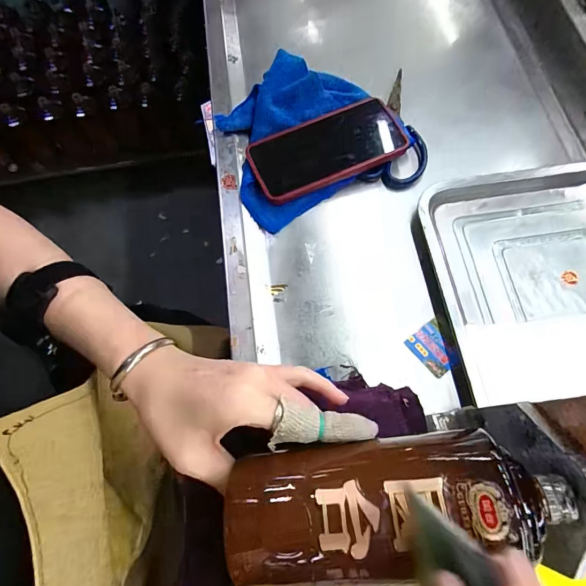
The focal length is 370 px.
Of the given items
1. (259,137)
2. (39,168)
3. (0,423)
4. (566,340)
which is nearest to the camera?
(0,423)

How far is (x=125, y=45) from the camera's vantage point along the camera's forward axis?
1143mm

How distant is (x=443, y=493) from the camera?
19.3 centimetres

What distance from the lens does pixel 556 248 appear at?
1.280 ft

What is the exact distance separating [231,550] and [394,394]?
17.6cm

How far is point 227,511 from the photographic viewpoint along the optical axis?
225 millimetres

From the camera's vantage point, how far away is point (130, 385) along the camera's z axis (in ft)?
0.854

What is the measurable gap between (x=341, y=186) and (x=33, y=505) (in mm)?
368

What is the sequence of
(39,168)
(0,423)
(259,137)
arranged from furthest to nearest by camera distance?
(39,168) > (259,137) > (0,423)

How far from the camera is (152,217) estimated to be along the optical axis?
121.1 cm

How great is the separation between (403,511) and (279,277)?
235 millimetres

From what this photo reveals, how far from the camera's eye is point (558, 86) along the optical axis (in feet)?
1.635

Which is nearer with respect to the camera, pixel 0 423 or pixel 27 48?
pixel 0 423

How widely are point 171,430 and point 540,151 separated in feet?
1.825

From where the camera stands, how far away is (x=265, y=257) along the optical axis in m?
0.385

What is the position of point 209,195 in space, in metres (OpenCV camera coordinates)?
(-0.270, -0.315, 1.210)

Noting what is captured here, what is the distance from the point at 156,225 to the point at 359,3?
926mm

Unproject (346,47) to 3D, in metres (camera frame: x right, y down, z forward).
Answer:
(0.183, -0.834, 1.268)

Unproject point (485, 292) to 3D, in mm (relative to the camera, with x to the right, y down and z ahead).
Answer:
(192, 0, 372)

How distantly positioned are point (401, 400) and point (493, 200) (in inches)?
9.69

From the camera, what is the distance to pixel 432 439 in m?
0.227

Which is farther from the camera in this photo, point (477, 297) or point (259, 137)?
point (259, 137)

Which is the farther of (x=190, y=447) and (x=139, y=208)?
(x=139, y=208)
